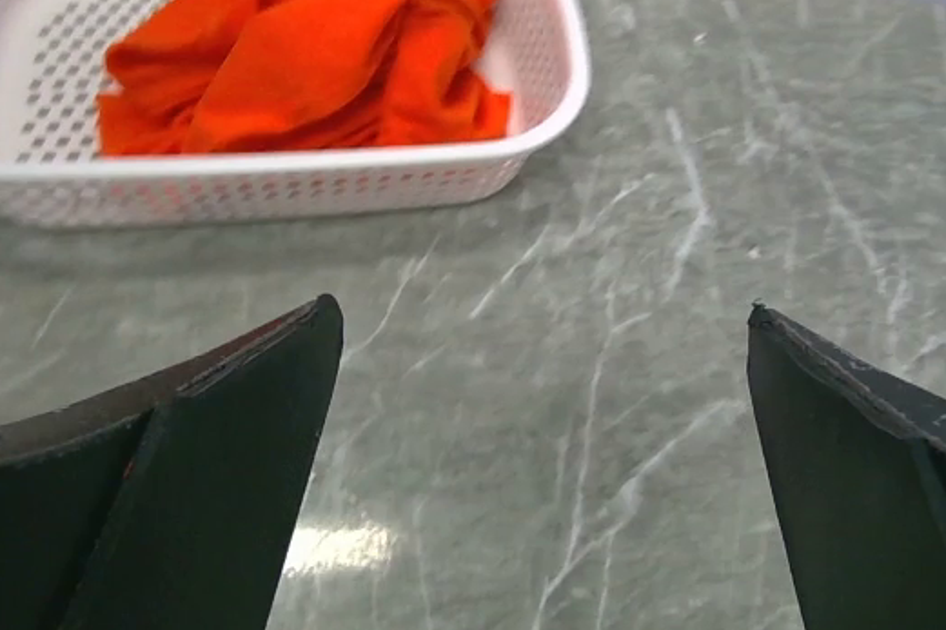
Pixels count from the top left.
Q: How far forward along the gripper's pointing direction does the basket at column 556, row 69 sit relative to the gripper's fingertips?
A. 27 cm
B. 15 cm
A: A
Q: How far is the shirt at column 309, row 42 in front of your fingers, counting only the direction they point?
A. 14 cm
B. 9 cm
C. 21 cm
A: C
Q: If you want to line up with the shirt at column 309, row 42, is it a left or a right move?
A. left
B. right
A: A
